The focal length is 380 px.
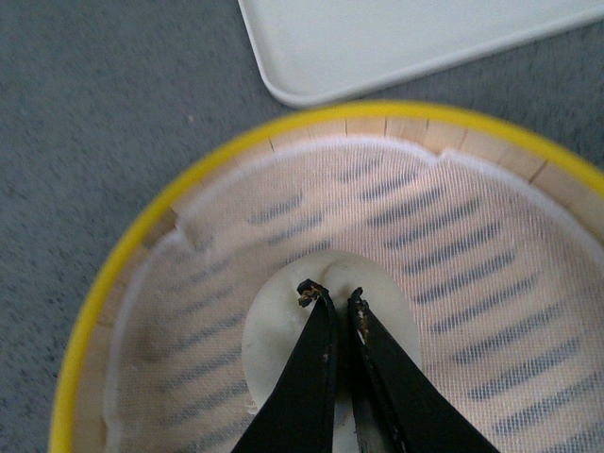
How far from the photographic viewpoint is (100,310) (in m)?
0.143

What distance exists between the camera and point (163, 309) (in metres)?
0.167

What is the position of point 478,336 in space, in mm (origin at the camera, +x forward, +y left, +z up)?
(154, -73, -43)

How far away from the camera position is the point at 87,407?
0.134 metres

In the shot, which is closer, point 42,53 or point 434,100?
point 434,100

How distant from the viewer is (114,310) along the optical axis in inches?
5.88

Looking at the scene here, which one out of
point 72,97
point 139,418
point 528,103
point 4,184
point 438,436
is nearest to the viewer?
point 438,436

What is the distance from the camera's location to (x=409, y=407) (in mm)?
63

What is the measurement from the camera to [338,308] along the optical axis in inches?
3.56

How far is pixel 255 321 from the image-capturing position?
106mm

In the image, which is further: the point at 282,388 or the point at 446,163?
the point at 446,163

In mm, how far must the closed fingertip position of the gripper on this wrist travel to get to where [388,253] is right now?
78

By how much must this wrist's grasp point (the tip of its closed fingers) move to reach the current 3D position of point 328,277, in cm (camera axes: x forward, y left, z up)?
(0.0, 0.2, 0.9)

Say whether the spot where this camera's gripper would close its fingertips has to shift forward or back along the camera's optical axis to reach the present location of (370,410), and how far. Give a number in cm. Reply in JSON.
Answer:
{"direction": "back", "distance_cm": 3.0}

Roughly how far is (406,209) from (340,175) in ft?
0.116

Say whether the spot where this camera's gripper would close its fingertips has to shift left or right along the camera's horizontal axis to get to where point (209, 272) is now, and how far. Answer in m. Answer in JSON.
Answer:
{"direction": "left", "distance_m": 0.052}

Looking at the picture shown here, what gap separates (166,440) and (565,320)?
0.554ft

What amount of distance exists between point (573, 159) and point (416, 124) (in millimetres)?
60

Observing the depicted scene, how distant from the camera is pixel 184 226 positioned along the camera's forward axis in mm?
169

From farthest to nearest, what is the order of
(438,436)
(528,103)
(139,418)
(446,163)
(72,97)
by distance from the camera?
1. (72,97)
2. (528,103)
3. (446,163)
4. (139,418)
5. (438,436)

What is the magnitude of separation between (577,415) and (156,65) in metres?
0.316

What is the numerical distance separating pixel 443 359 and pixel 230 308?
0.306 feet

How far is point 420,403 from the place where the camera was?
6.4 cm

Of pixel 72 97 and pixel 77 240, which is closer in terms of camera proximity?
pixel 77 240

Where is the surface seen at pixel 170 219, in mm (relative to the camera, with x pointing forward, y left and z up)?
(161, 56, 5)

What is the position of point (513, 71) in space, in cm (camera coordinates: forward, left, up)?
(23.0, -13.1, 9.9)

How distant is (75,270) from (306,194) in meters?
0.148
